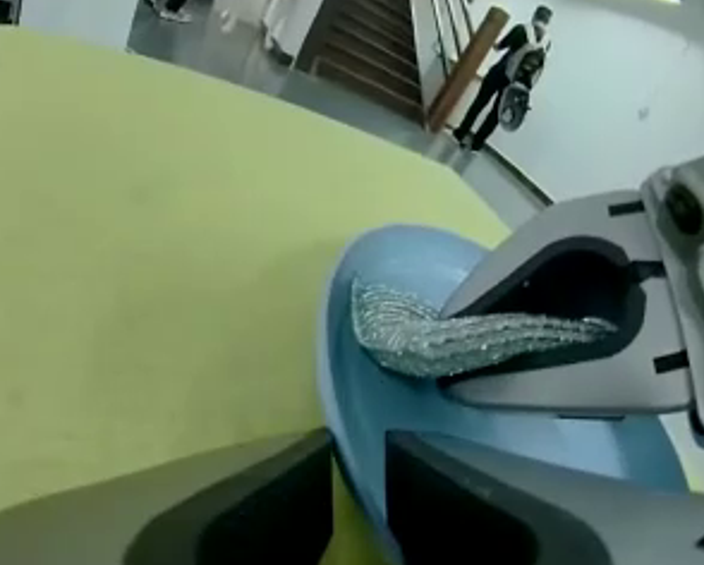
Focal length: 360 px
[request] How far is the plate near (x=403, y=403) from me, looking through this camera? Tell me briefly.
[reply] 16 cm or so.
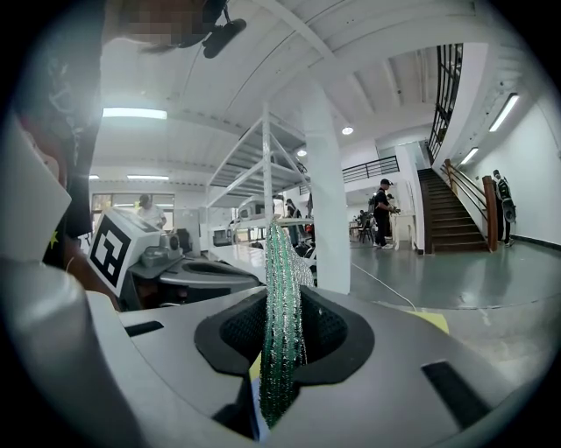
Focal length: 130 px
[request] How far is the white pillar near (x=332, y=202) from me, looking through this camera? Tell me briefly.
[reply] 106 cm or so.
